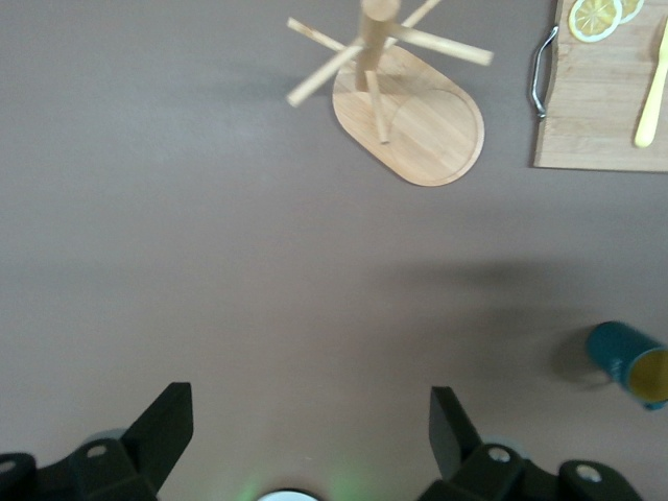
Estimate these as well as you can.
how about the point at (316, 304), is it farther than 90 cm from the camera
A: No
B: Yes
A
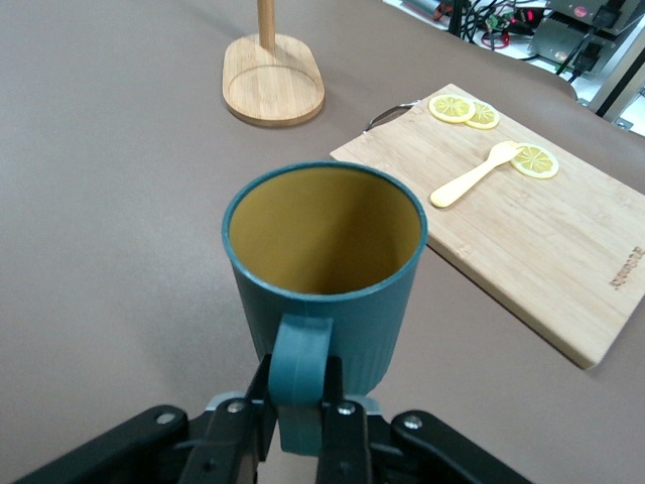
how about the point at (229, 375), is it farther than 60 cm from the camera
A: Yes
B: No
B
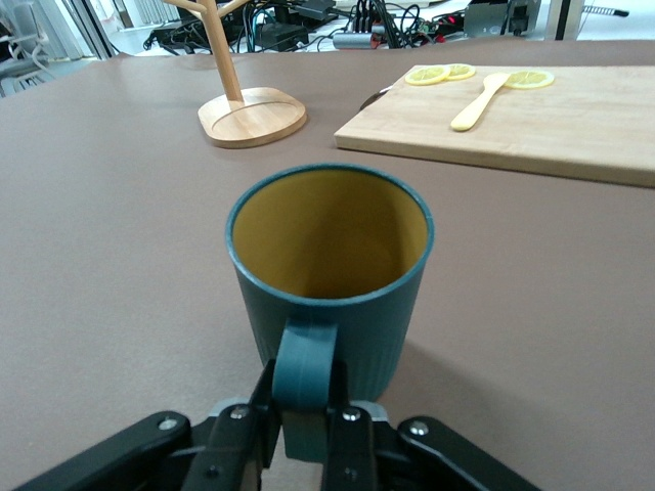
how about the point at (567, 201), is it farther than 21 cm from the camera
A: Yes
B: No
A
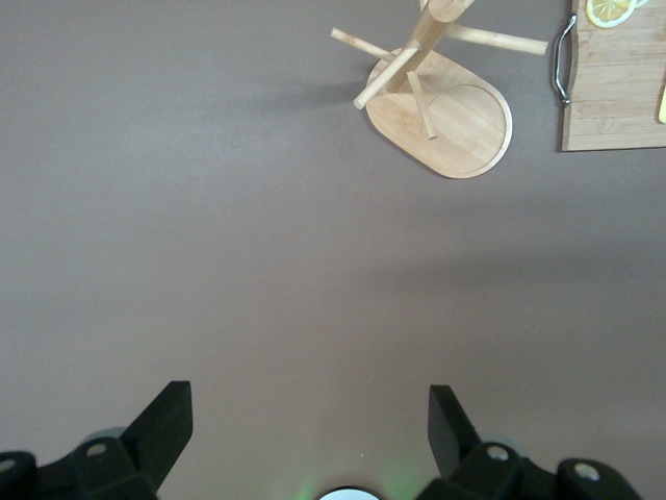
how about the point at (137, 177), is it farther than 20 cm from the camera
A: No
B: Yes
B
